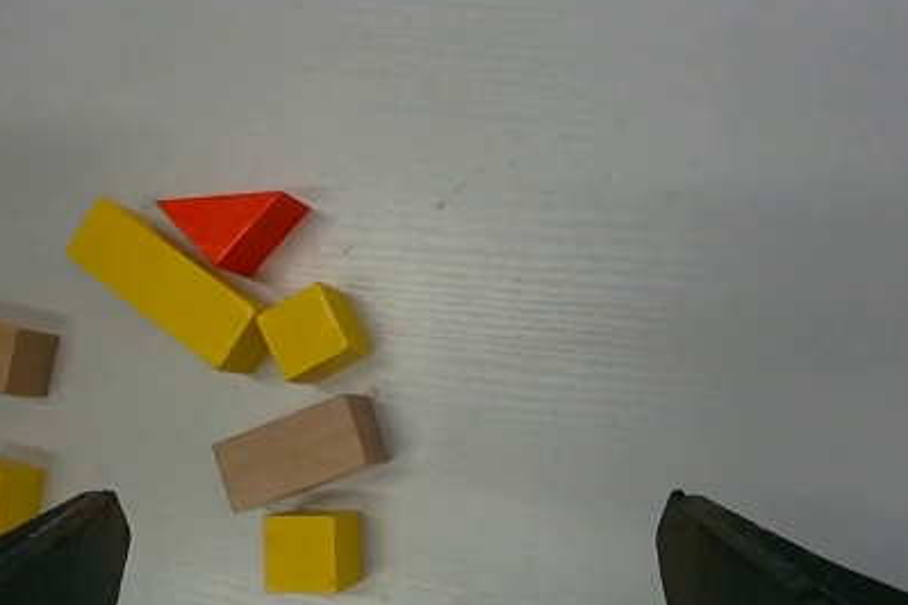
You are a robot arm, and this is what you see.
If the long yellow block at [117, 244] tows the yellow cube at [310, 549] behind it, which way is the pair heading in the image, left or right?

Left.

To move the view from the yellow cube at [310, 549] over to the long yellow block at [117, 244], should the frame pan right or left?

Left.

